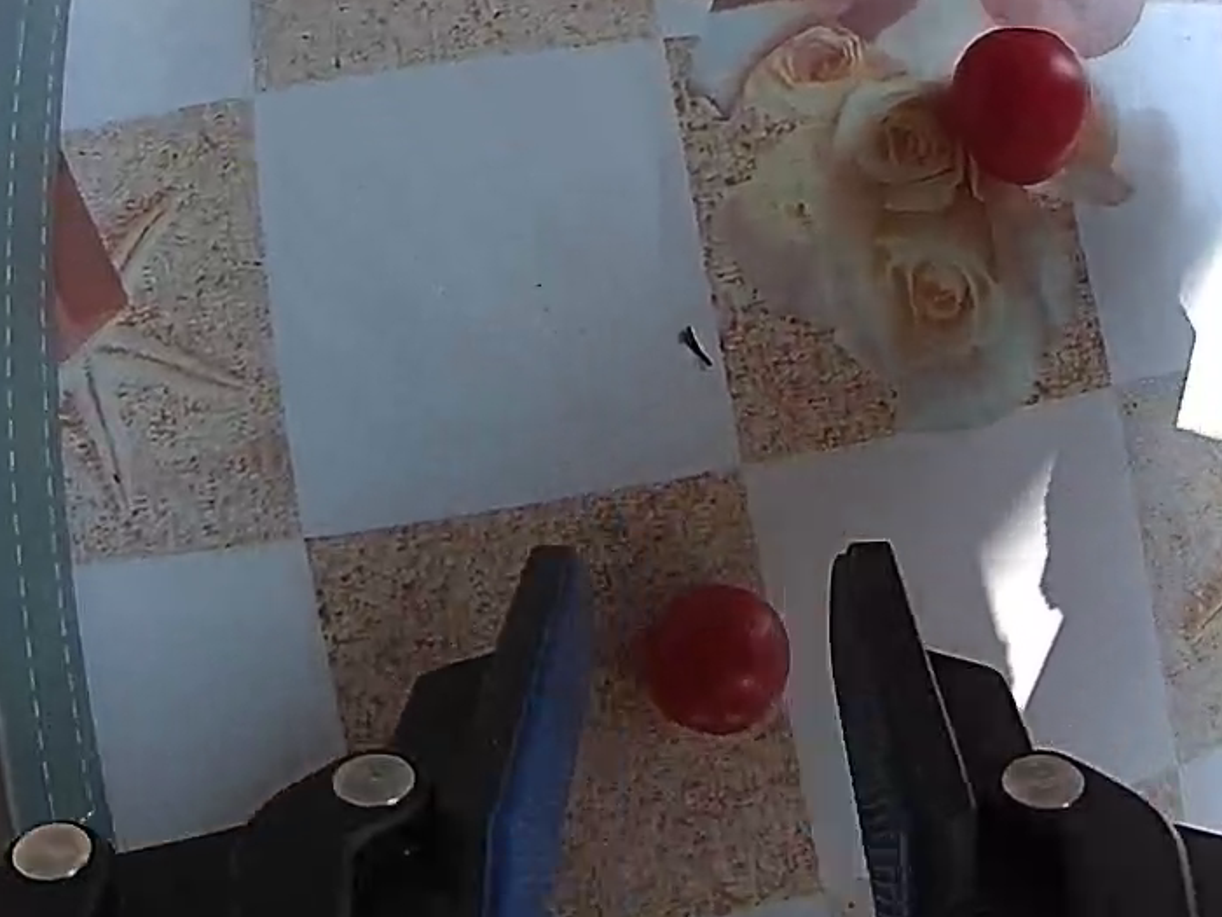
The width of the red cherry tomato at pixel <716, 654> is 2.0 centimeters.
